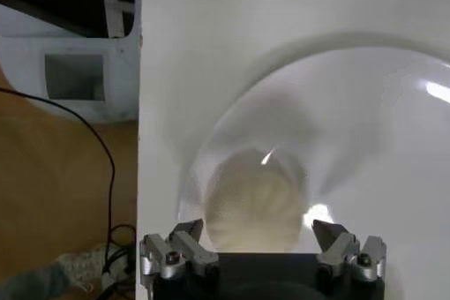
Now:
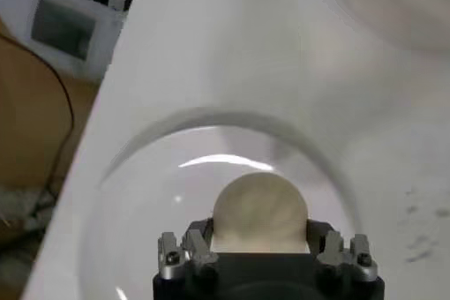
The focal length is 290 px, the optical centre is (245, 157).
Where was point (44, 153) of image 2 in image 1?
[96, 209]
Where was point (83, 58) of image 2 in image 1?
[103, 100]
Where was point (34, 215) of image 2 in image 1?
[107, 271]
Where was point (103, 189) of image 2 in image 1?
[186, 191]
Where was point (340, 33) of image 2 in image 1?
out of view
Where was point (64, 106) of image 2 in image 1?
[100, 156]
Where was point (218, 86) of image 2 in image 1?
[277, 22]
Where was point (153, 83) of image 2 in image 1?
[199, 48]
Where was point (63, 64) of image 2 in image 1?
[86, 113]
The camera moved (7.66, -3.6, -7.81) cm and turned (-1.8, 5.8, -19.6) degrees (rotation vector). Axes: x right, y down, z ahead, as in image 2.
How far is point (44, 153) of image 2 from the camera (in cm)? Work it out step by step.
Same point in image 1: (96, 209)
Lens distortion: small
With the camera's turn undone = (96, 209) rotated by (1.8, -5.8, 19.6) degrees = (50, 142)
Disparity in y = 142 - 153 = -11 px
Pixels from centre = 142 - 157 = -15 px
Depth = (focal length · move down - pixels from centre · move ahead) / disparity = (290 · (-3.6) - (-15) · (-7.81)) / (-11) = (-1044 - 117.15) / (-11) = -1161.15 / (-11) = 105.6 cm
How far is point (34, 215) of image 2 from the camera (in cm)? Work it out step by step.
Same point in image 1: (107, 271)
Lens distortion: small
With the camera's turn undone = (107, 271) rotated by (1.8, -5.8, 19.6) degrees = (40, 207)
Disparity in y = 207 - 215 = -8 px, too small to triangulate
Depth ≈ 101.1 cm
